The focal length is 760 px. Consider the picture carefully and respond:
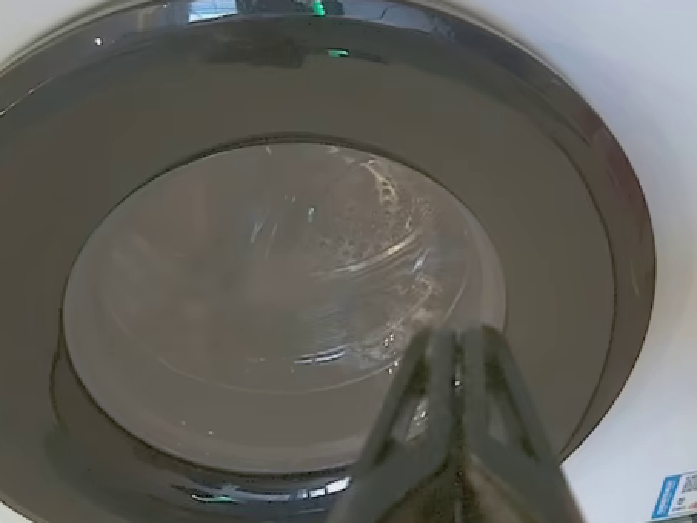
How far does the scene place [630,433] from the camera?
0.634m

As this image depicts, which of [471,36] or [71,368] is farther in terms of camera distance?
[71,368]

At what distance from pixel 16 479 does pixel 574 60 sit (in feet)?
1.535

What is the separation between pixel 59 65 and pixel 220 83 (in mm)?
77

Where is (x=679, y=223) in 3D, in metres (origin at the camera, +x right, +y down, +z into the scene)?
(0.233, -0.026, 0.511)

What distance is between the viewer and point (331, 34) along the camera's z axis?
384mm

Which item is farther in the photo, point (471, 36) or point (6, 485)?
point (6, 485)

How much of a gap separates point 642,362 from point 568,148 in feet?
0.781

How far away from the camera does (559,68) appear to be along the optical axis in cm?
44.2

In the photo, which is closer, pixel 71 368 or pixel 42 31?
pixel 42 31

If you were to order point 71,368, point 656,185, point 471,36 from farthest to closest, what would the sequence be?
point 71,368 → point 656,185 → point 471,36

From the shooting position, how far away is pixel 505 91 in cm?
40.5

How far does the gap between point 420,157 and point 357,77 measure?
0.213ft

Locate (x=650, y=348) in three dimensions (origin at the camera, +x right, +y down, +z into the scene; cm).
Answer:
(23.7, 6.9, 57.7)

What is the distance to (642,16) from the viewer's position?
1.405 feet

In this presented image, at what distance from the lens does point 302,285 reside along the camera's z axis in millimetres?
563

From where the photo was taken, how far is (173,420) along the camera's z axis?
1.968 feet

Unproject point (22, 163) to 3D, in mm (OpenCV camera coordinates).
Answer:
(-176, -54, 435)

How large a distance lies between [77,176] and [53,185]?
0.014m

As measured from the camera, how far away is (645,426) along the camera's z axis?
63.4 cm

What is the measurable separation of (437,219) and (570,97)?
0.142m

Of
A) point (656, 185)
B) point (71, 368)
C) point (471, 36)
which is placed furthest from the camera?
point (71, 368)

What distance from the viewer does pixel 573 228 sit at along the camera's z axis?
0.469 meters
